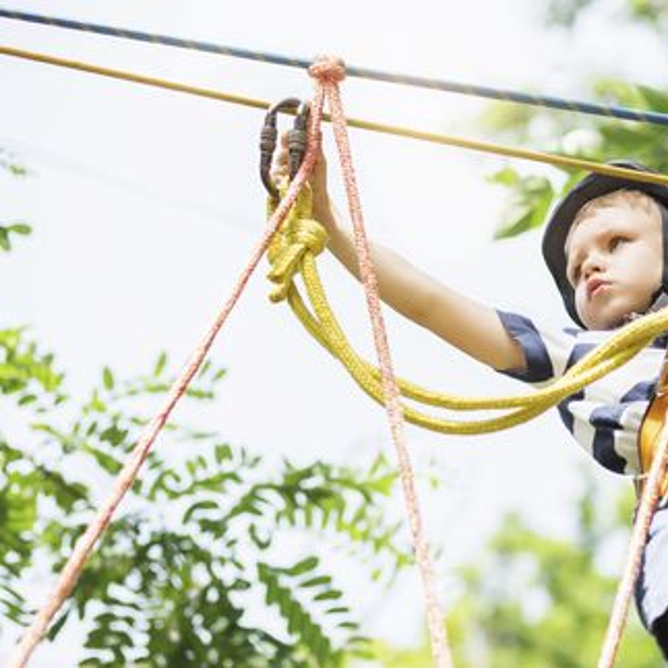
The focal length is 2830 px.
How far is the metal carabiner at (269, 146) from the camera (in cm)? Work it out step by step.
Edges: (285, 98), (277, 202)
Real size ≈ 10.7 cm
Apparent size = √((285 - 277)² + (202 - 98)²) = 104 px
Depth = focal length · real size / apparent size = 2830 · 10.7 / 104 = 291.2 cm
